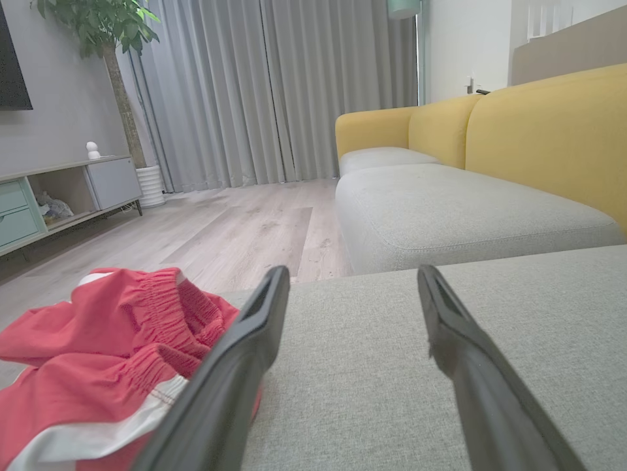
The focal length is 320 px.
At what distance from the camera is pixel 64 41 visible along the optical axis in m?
2.655

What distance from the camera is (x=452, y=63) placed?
2389mm

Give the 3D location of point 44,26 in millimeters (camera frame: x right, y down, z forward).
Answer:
(-1941, -1512, 2474)

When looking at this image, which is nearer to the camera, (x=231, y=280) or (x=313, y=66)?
(x=231, y=280)

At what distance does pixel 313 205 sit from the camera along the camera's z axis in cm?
249.6

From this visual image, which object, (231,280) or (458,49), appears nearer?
(231,280)

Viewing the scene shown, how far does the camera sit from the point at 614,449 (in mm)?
158

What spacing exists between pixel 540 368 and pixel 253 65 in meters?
3.789

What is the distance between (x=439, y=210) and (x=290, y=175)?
3.115 metres

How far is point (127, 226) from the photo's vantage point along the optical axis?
2.543 m

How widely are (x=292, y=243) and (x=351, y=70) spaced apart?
2489 mm

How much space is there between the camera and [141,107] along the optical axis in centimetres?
361.1

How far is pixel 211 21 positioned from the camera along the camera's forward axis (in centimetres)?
334.4

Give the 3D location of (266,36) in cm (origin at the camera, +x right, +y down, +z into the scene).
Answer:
(-46.2, -201.0, 334.8)

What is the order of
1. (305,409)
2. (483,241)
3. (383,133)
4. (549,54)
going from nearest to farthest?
(305,409), (483,241), (549,54), (383,133)

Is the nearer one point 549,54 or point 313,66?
point 549,54

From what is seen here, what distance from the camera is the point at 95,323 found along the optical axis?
0.647 ft

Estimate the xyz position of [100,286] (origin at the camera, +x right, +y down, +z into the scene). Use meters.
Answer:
(-0.127, 0.031, 0.203)

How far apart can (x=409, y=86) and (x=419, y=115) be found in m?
1.301

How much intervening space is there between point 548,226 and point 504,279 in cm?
38.7

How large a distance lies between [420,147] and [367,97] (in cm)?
142.0

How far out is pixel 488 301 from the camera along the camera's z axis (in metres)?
0.320

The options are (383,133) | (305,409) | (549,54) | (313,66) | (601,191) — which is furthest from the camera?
(313,66)
